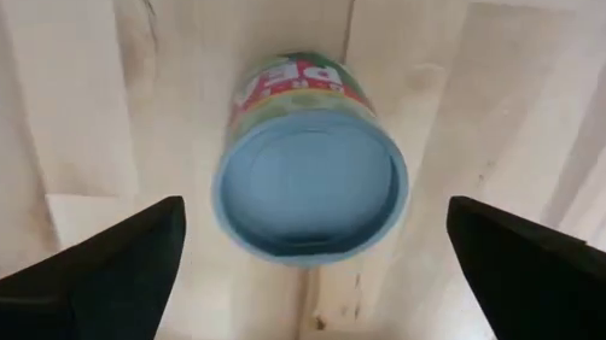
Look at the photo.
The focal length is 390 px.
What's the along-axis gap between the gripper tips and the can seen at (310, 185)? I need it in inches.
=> Around 0.8 inches.
